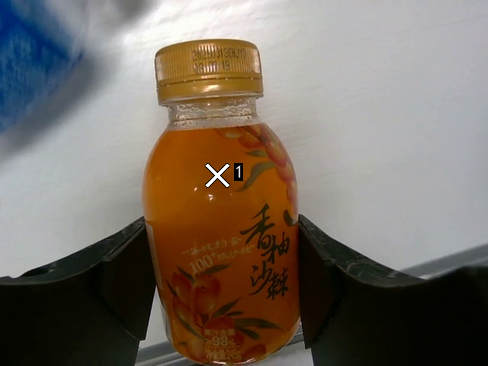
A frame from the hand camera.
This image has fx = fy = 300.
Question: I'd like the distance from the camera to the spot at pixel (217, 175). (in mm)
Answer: 100

